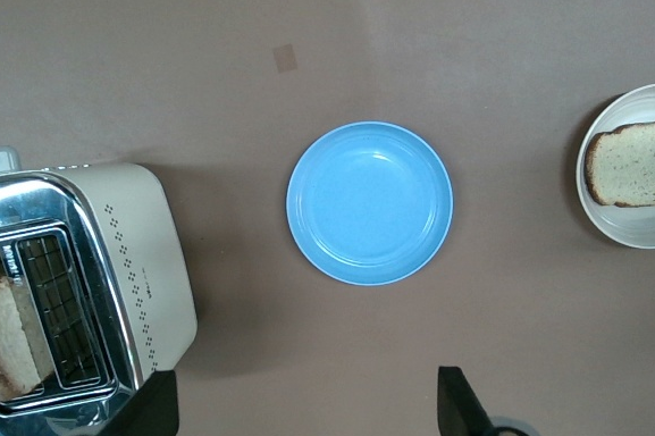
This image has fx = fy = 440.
Someone who gets it right says the toaster seen at (83,234) is on which side of the gripper in the camera view, left or right?
1) left
2) right
1
Which direction, left or right, do you sweep the toaster seen at (83,234) to get it farther from the gripper, as the camera sees it?
1) right
2) left
2
